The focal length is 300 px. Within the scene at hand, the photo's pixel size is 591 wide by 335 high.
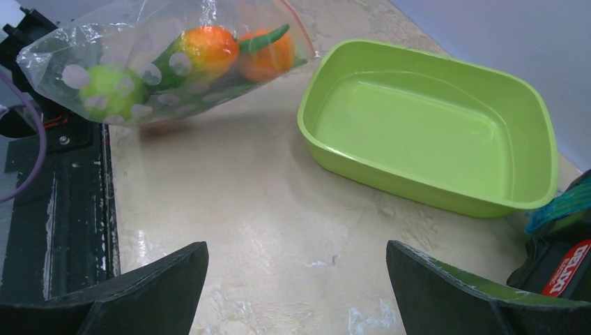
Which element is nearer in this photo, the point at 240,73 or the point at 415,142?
the point at 240,73

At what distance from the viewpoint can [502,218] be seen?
0.439 m

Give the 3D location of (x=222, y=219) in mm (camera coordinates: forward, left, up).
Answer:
(421, 109, -67)

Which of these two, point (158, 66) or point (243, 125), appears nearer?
point (158, 66)

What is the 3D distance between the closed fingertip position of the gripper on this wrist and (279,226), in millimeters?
277

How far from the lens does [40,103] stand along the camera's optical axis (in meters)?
0.468

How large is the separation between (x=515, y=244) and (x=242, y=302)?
376 millimetres

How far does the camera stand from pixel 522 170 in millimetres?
451

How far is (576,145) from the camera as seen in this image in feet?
1.677

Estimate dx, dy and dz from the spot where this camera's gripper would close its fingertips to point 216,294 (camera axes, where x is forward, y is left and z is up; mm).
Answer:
(218, 100, -113)

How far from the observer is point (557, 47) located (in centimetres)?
49.7

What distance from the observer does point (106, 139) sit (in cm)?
49.4

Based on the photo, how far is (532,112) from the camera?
473mm

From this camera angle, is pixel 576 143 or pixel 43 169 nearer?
pixel 43 169

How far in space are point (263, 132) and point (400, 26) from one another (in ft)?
1.554

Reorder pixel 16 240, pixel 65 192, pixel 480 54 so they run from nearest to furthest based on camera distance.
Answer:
pixel 16 240 → pixel 65 192 → pixel 480 54

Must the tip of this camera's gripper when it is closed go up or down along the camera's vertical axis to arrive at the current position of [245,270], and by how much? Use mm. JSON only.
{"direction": "down", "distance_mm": 89}

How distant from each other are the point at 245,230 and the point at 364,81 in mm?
369

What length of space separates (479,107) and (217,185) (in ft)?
1.585

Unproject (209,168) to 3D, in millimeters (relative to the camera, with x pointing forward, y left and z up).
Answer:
(470, 142, 4)

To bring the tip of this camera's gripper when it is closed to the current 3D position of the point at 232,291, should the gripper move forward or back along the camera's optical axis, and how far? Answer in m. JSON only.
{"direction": "forward", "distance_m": 0.221}

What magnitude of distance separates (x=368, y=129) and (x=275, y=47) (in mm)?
229

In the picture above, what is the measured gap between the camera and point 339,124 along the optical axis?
52.8cm

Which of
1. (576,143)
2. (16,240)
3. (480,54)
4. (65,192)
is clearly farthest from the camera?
(480,54)

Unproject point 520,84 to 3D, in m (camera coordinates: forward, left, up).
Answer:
(0.492, -0.362, 0.142)

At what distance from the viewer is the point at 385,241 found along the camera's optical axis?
0.412 meters

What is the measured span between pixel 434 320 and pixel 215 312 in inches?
12.54
